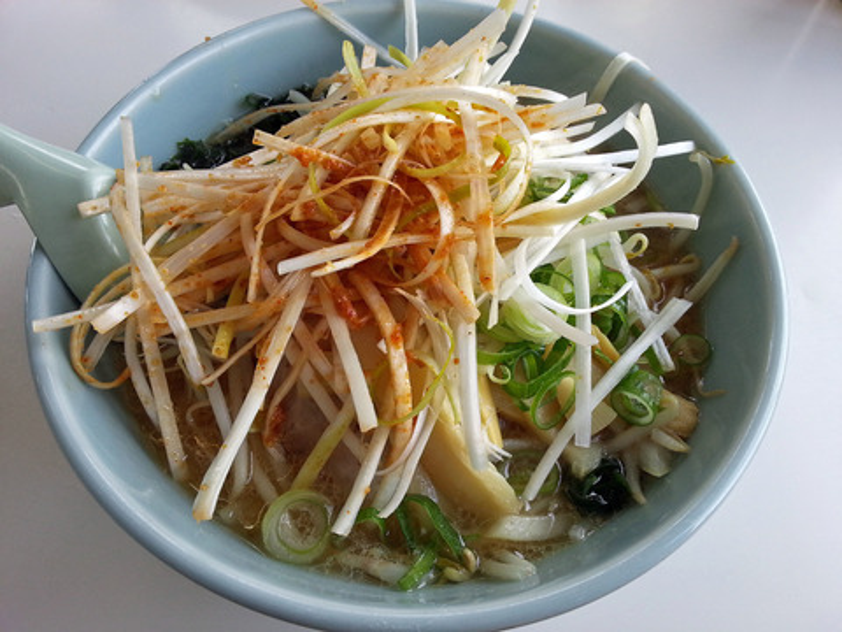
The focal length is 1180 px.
Seen from the camera, which is farther off, the wakame seaweed at (235, 143) or the sliced green onion at (297, 527)?

The wakame seaweed

depth from camera for the point at (579, 264)

32.0cm

Range to the point at (248, 106)?

37.2cm

Find out if the point at (351, 225) is farther than 13cm from the camera
(yes/no)

Yes

how far away is the point at (248, 106) from the wakame seaweed at (235, 143)

1.2cm

